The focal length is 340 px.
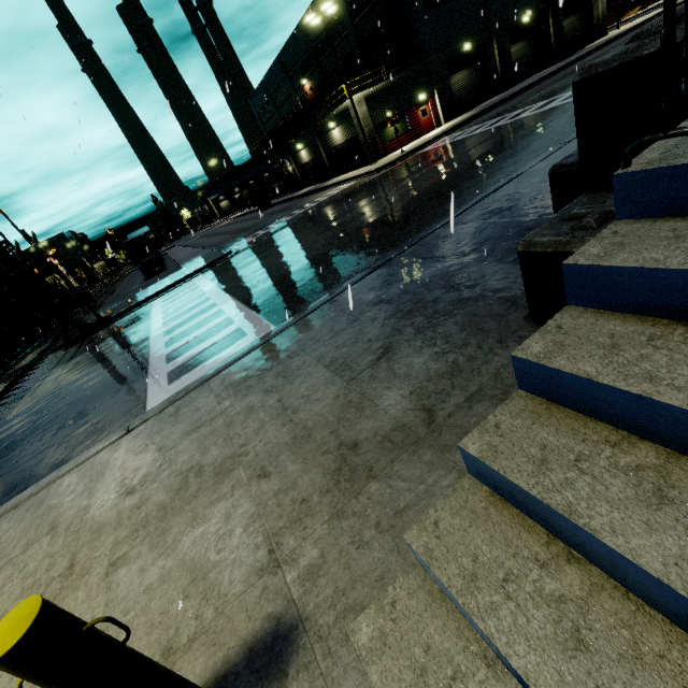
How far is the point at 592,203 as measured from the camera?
300 centimetres

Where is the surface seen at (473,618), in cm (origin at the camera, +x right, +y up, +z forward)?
(53, -112, 140)

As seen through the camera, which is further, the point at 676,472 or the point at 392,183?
the point at 392,183

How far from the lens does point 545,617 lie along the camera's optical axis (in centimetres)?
132

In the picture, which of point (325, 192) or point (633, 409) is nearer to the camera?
point (633, 409)

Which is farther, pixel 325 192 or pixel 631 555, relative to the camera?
pixel 325 192

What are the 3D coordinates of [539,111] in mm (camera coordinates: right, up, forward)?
(8955, 10682, 15789)

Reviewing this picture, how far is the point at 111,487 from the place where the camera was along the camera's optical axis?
4.16 meters

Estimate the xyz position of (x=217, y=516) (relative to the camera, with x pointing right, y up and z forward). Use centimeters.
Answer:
(-111, -151, 302)

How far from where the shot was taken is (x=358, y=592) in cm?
203

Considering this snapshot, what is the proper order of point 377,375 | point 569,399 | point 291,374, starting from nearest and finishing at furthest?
point 569,399 → point 377,375 → point 291,374

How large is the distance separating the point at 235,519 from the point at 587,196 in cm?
426

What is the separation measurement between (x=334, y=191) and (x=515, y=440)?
26.4 metres

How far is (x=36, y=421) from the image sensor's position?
29.1 ft

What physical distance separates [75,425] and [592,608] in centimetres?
908

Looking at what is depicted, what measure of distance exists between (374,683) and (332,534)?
2.95 ft

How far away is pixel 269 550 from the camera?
2516mm

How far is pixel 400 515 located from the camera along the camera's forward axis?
231 cm

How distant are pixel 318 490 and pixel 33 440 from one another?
846 cm

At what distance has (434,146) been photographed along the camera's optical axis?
21.9m

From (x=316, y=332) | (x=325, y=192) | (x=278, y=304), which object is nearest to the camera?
(x=316, y=332)

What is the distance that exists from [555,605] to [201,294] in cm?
1458

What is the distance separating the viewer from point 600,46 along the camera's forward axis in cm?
2966
